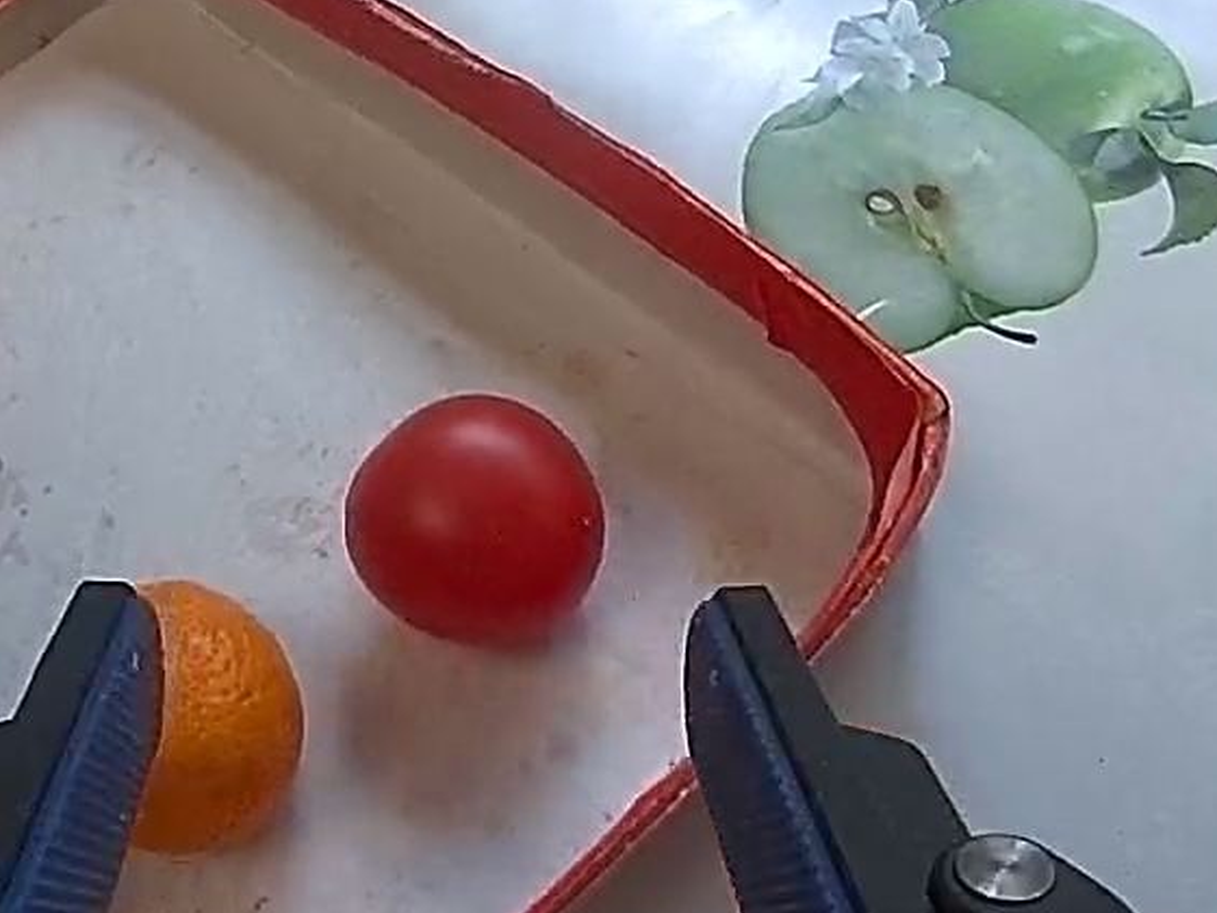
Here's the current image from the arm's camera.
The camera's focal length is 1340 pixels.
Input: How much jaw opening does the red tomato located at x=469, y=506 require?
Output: around 32 mm
